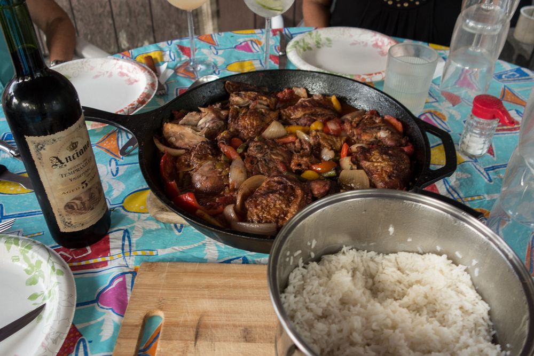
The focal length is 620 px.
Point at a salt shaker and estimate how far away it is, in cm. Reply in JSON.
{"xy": [483, 124], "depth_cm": 84.4}
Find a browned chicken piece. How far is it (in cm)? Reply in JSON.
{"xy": [277, 200], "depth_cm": 71.3}
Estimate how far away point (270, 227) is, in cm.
70.7
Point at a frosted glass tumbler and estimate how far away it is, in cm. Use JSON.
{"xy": [410, 74], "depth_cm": 90.0}
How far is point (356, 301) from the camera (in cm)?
61.8
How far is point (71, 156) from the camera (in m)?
0.656
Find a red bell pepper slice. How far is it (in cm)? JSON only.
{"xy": [194, 204], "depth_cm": 73.8}
